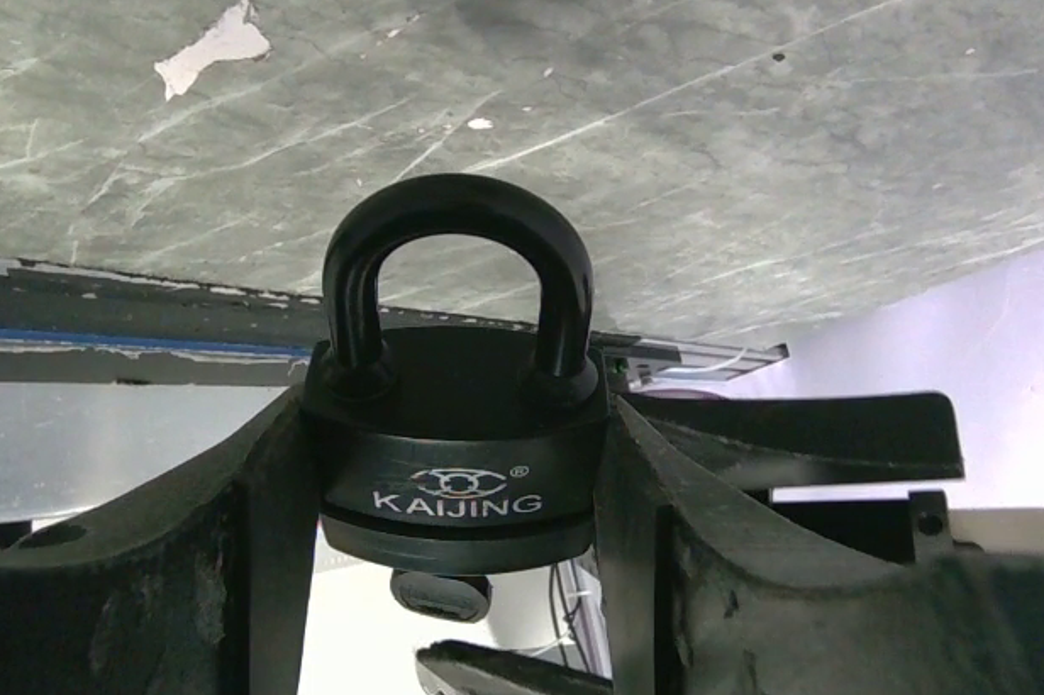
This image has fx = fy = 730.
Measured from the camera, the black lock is 4.8 inches away.
